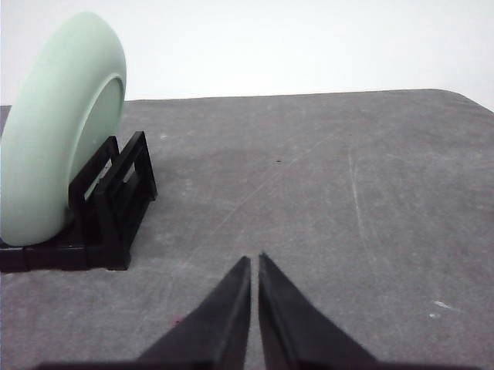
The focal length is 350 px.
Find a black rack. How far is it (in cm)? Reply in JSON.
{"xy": [96, 239], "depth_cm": 30.0}
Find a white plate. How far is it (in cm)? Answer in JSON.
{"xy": [64, 113], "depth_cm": 22.2}
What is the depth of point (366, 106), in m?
0.630
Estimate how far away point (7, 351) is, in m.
0.233
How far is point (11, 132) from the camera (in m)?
0.204
